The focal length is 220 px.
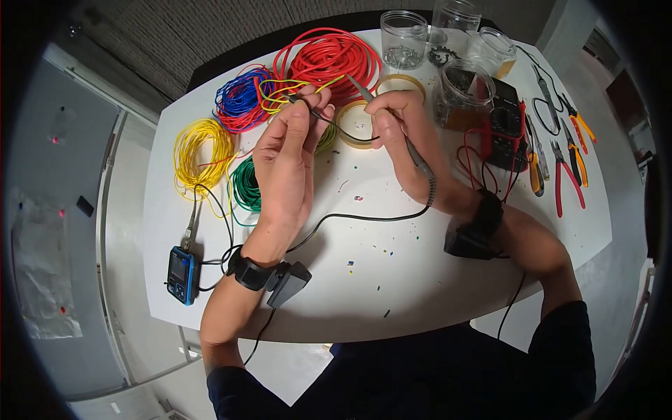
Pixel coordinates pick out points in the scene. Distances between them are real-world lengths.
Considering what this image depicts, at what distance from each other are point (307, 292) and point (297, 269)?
65 millimetres

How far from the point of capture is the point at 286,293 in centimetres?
25.0

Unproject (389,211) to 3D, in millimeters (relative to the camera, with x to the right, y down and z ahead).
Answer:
(78, 2, 296)

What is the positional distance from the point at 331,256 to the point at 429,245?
139mm

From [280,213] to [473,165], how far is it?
290mm

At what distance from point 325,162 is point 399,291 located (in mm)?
218

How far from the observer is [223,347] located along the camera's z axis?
23.0 cm

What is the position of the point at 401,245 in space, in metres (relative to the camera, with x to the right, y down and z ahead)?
(0.093, 0.049, 0.283)

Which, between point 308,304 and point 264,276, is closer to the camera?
point 264,276

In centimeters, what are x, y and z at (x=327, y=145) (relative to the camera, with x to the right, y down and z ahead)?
(-0.9, -9.7, 31.9)

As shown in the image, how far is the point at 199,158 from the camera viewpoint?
0.379 m

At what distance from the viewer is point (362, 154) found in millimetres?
315

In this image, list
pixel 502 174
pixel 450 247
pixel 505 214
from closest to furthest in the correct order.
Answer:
pixel 505 214 < pixel 450 247 < pixel 502 174

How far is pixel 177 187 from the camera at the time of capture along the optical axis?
36.1cm

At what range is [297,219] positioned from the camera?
0.230 metres

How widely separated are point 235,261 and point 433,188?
0.228 meters

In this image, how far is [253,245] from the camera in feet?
0.729

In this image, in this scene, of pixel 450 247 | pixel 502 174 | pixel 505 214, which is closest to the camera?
pixel 505 214

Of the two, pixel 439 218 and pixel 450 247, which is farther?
pixel 439 218

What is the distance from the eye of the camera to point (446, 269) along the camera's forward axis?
0.863 ft

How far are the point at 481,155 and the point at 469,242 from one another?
0.486 feet

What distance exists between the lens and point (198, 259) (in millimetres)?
335
